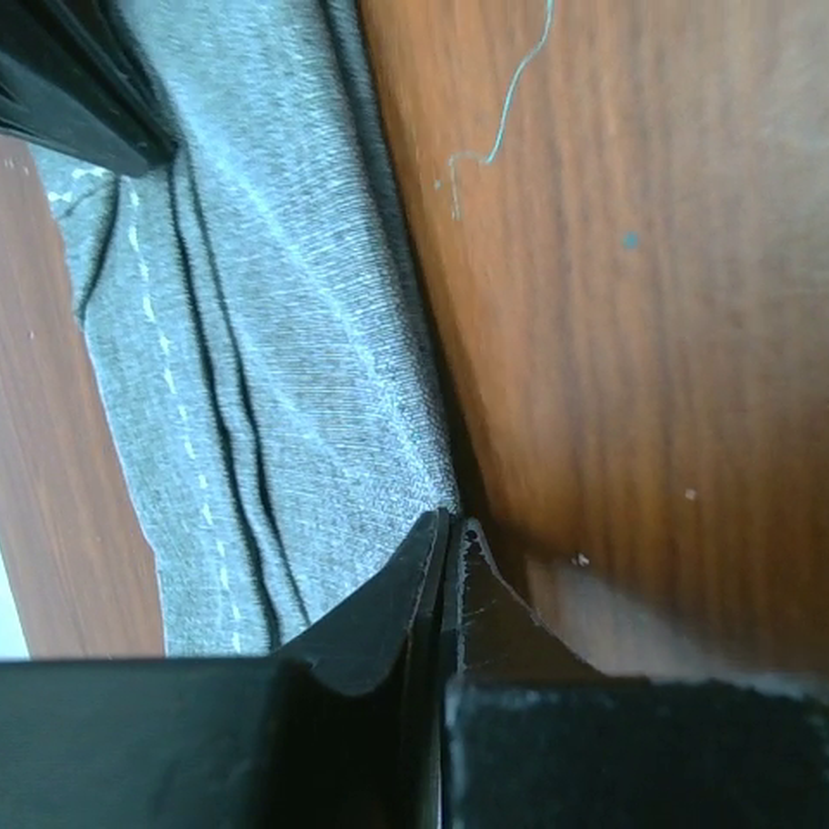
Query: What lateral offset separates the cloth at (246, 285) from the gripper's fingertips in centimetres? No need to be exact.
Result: Left by 6 cm.
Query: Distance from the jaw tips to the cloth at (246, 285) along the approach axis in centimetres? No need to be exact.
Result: Around 7 cm.
